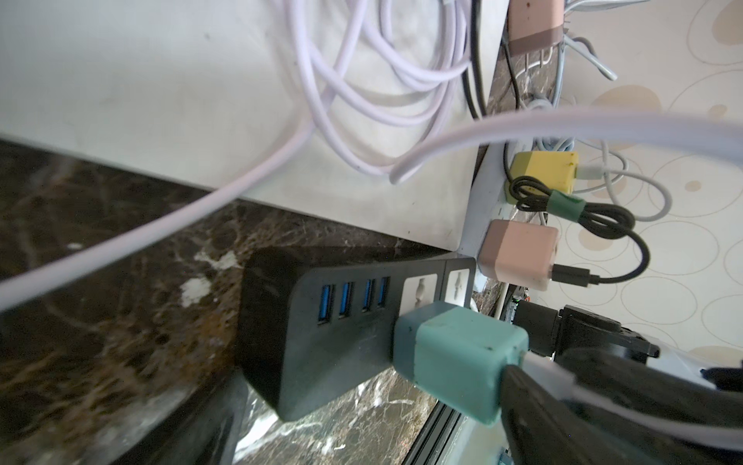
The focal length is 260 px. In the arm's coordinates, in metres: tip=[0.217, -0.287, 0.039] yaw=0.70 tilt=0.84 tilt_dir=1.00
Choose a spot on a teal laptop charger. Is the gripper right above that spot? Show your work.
Teal laptop charger: pixel (458, 362)
Where the gripper would land: (349, 365)
Gap right in the picture: about 0.026 m
Gap up in the picture: about 0.004 m
Picture right, in the arm's axes = (cos(yaw), sin(yaw)) = (cos(0.70), sin(0.70)) = (0.765, 0.644)
Picture up, in the arm's axes = (-sin(yaw), cos(yaw)) = (-0.644, 0.765)
Move = gap right * picture right + gap up * picture up = 0.026 * (0.765, 0.644) + 0.004 * (-0.644, 0.765) = (0.017, 0.020) m
New position = tip + move = (0.217, -0.287) + (0.017, 0.020) = (0.234, -0.267) m
Distance to move = sqrt(0.017^2 + 0.020^2) = 0.026 m
Lined up (within 0.02 m)? 0.026 >= 0.02, so no
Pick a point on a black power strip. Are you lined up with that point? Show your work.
Black power strip: pixel (321, 342)
Where the gripper would land: (349, 365)
Gap right in the picture: about -0.013 m
Gap up in the picture: about 0.016 m
Picture right, in the arm's axes = (cos(yaw), sin(yaw)) = (cos(0.70), sin(0.70)) = (0.765, 0.644)
Picture up, in the arm's axes = (-sin(yaw), cos(yaw)) = (-0.644, 0.765)
Move = gap right * picture right + gap up * picture up = -0.013 * (0.765, 0.644) + 0.016 * (-0.644, 0.765) = (-0.020, 0.004) m
New position = tip + move = (0.217, -0.287) + (-0.020, 0.004) = (0.197, -0.283) m
Distance to move = sqrt((-0.020)^2 + 0.004^2) = 0.02040 m
Lined up (within 0.02 m)? 0.02040 >= 0.02, so no
